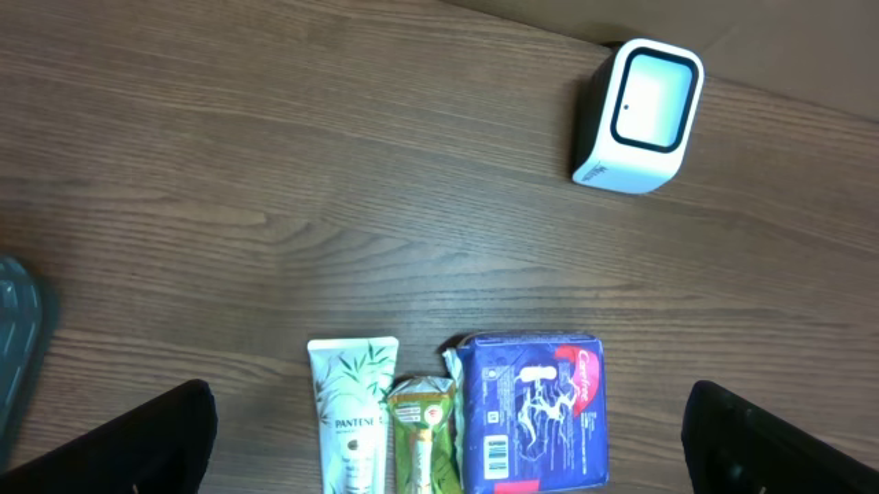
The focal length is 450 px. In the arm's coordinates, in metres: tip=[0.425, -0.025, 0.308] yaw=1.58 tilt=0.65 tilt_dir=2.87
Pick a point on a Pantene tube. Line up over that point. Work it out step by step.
Pantene tube: pixel (352, 362)
Going straight down, the gripper lands at: (367, 340)
Offset right in the picture ≈ -0.012 m
Offset up in the picture ≈ -0.019 m
Picture right, in the arm's axes = (cos(yaw), sin(yaw)) = (cos(1.58), sin(1.58)) = (-0.009, 1.000)
Picture up, in the arm's axes = (-sin(yaw), cos(yaw)) = (-1.000, -0.009)
Move = offset right × picture right + offset up × picture up = -0.012 × (-0.009, 1.000) + (-0.019) × (-1.000, -0.009) = (0.019, -0.012) m
Goal = tip + move = (0.425, -0.025) + (0.019, -0.012) = (0.444, -0.037) m
Length of the move = √(0.019² + (-0.012)²) = 0.022 m
Lined up already (within 0.02 m)? 0.022 ≥ 0.02, so no
